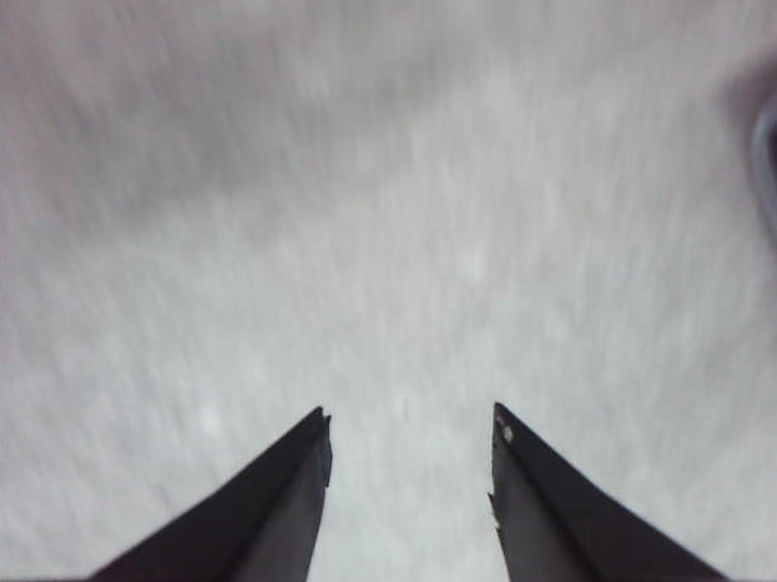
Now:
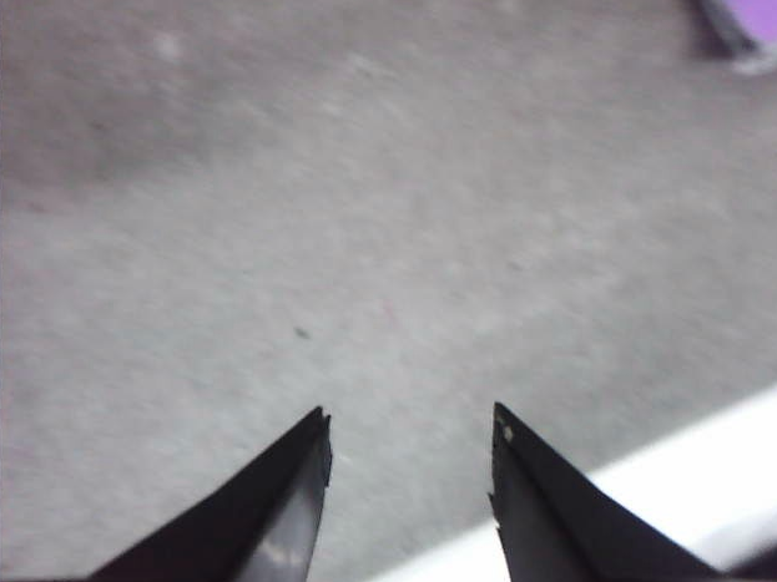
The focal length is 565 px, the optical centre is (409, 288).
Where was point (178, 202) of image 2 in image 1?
hidden
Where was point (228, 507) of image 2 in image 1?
on the gripper
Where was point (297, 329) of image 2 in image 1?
out of view
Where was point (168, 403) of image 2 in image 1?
out of view
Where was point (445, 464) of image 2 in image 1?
out of view
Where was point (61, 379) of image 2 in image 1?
out of view
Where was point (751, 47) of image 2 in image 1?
out of view
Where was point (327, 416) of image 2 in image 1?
on the gripper
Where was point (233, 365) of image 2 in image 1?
out of view
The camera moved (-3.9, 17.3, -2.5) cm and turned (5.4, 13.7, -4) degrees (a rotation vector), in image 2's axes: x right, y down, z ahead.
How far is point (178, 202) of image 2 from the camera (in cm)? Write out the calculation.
In image 1: hidden, so can't triangulate
Estimated depth ≈ 24.9 cm
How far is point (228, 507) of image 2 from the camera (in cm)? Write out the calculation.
In image 1: it moves with the camera, so can't triangulate
Estimated depth ≈ 8.4 cm
